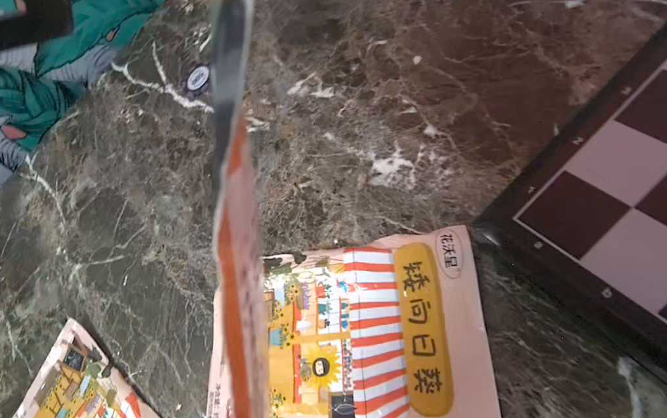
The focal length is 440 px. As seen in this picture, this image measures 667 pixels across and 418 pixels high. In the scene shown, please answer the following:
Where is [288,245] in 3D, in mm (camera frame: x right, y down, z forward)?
(-34, 25, 312)

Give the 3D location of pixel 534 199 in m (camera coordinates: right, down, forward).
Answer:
(0.095, -0.004, 0.240)

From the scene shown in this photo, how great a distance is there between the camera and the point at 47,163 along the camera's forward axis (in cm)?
47.1

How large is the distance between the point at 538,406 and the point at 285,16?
34.7cm

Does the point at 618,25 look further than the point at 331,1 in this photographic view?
No

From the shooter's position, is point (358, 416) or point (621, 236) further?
point (358, 416)

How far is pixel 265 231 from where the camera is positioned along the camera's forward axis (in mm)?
324

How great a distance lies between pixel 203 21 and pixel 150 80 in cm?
8.4

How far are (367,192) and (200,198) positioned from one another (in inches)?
5.69

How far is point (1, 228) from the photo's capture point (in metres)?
0.455

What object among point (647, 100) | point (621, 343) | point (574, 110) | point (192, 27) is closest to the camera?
point (621, 343)

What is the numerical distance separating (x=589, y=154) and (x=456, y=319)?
3.89 inches

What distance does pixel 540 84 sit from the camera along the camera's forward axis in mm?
298

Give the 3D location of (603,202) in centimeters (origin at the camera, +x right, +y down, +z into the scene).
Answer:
(11.9, -0.3, 23.0)

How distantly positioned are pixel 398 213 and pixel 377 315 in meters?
0.063

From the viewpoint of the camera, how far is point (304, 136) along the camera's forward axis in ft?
1.141

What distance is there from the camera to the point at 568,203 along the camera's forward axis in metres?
0.235

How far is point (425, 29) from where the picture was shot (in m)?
0.349

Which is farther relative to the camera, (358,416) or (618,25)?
(618,25)

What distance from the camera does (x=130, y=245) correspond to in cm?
36.7

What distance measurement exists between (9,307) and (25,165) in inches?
7.21

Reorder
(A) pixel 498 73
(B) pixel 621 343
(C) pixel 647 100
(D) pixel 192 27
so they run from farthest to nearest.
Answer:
(D) pixel 192 27 > (A) pixel 498 73 > (C) pixel 647 100 > (B) pixel 621 343

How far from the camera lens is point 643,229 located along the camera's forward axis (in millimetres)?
220
